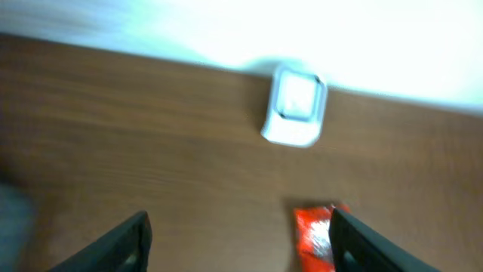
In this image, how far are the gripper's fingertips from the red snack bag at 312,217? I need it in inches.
roughly 14.6 in
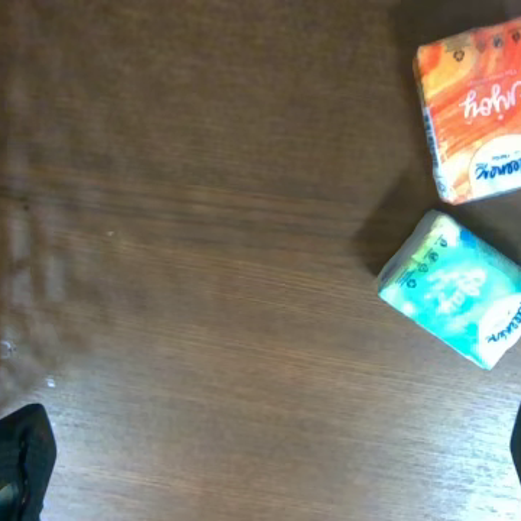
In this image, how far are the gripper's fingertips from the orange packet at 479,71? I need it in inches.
roughly 7.4 in
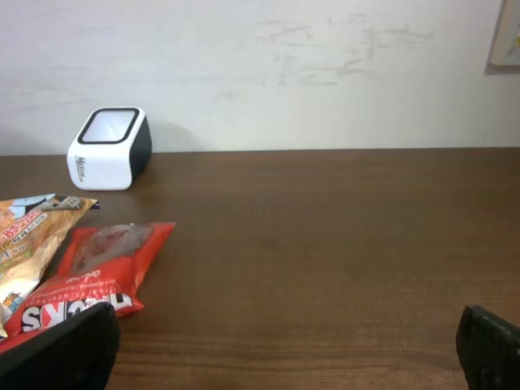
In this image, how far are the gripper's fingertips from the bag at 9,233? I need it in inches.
roughly 12.8 in
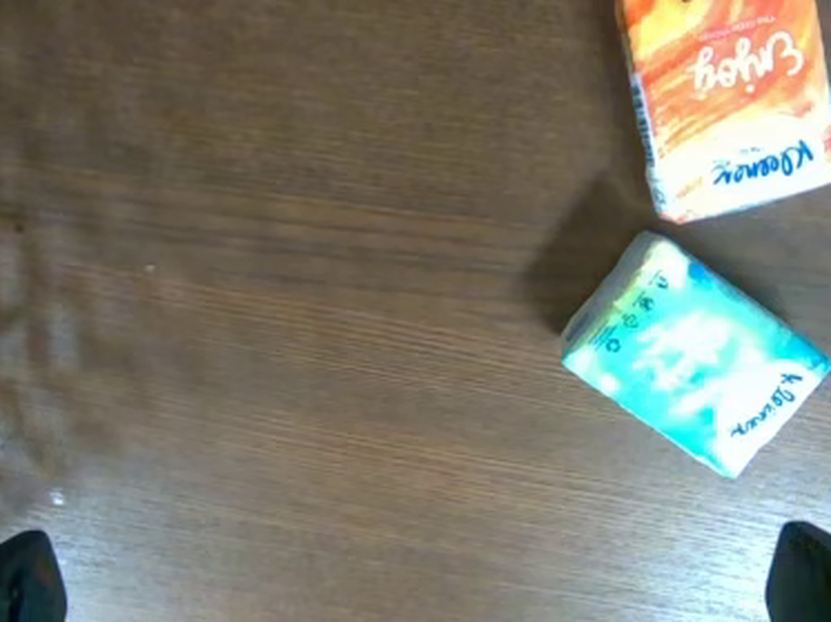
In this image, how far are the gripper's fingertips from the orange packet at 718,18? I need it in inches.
roughly 7.4 in
